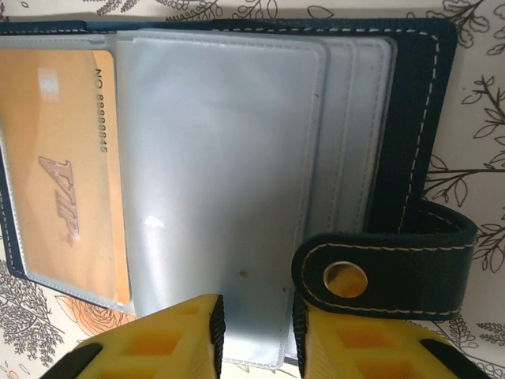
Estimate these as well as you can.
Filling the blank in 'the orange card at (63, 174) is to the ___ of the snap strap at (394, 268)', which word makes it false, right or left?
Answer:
right
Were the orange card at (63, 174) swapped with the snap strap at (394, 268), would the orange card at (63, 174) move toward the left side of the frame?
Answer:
no
